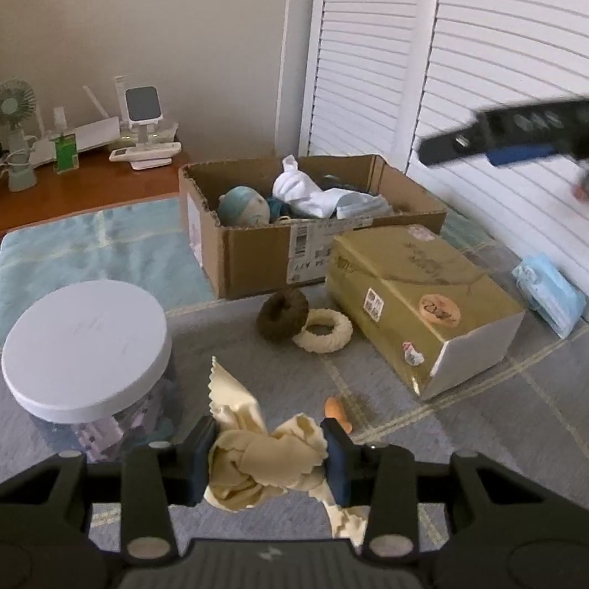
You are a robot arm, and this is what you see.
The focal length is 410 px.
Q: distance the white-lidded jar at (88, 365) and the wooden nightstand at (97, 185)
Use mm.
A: 556 mm.
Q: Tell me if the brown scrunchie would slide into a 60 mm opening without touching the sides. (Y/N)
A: Y.
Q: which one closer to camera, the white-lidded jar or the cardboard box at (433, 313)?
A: The white-lidded jar.
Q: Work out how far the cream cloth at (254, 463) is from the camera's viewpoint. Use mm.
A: 125 mm.
